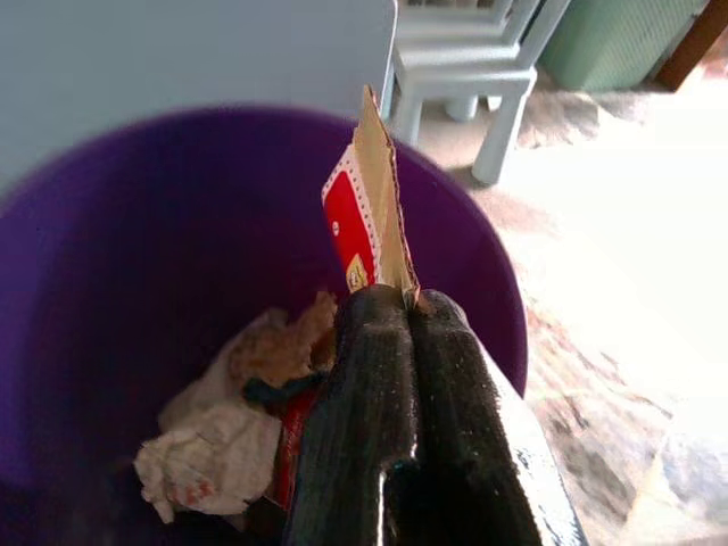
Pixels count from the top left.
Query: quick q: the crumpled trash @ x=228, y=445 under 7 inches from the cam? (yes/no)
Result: no
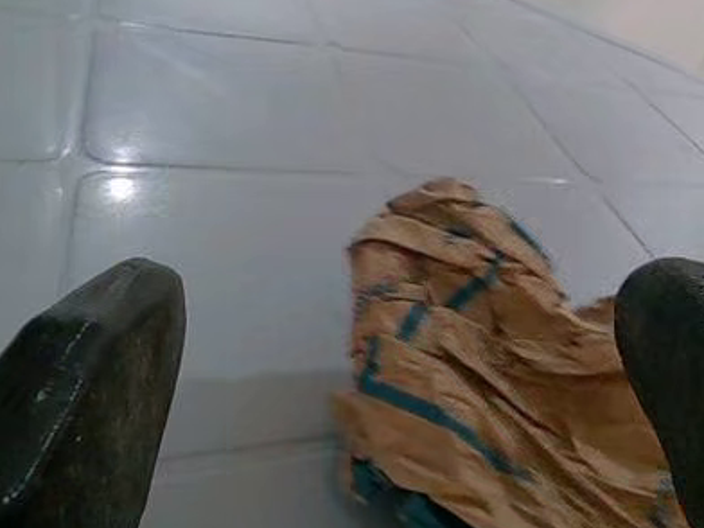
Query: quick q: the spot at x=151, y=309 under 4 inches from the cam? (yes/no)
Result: yes
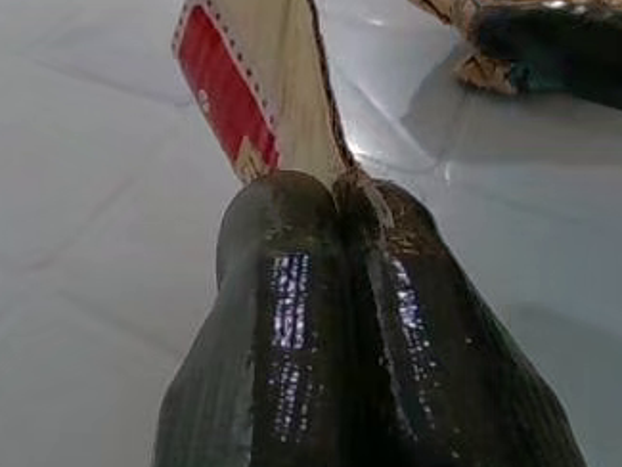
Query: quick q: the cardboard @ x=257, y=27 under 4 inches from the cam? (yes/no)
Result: no
